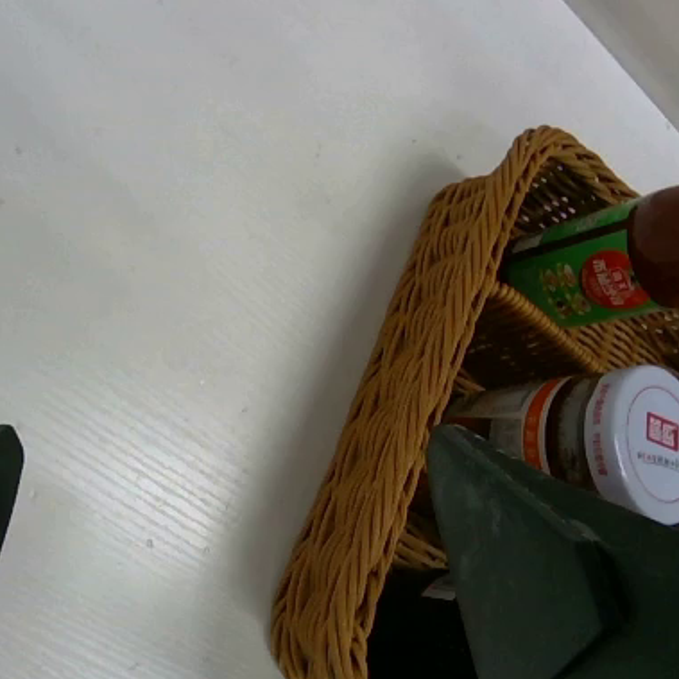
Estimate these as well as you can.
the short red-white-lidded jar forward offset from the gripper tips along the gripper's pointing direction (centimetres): 5.8
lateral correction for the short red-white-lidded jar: right
